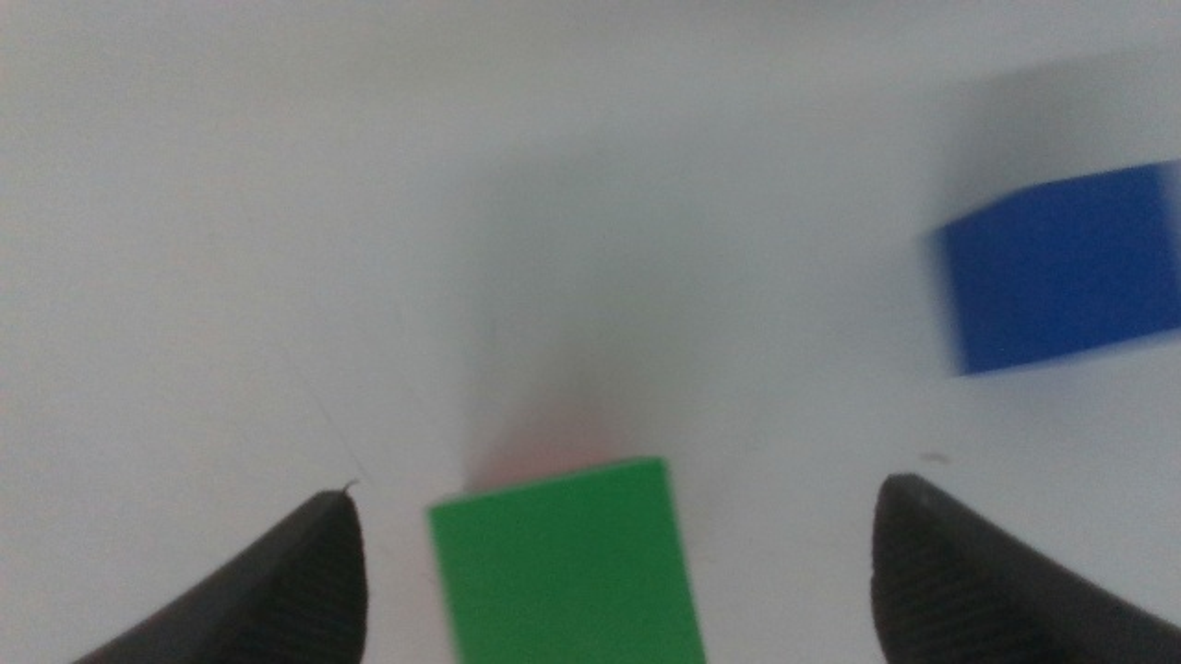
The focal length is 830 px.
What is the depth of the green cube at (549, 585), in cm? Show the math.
Real size ≈ 5.3 cm
Edges: (449, 606), (681, 558)
Size in pixels = sqrt((681 - 449)^2 + (606 - 558)^2) = 237 px
Depth = focal length * real size / size in pixels = 830 * 5.3 / 237 = 18.6 cm
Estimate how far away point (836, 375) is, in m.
0.28
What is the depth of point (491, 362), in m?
0.27
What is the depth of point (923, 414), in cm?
27.9
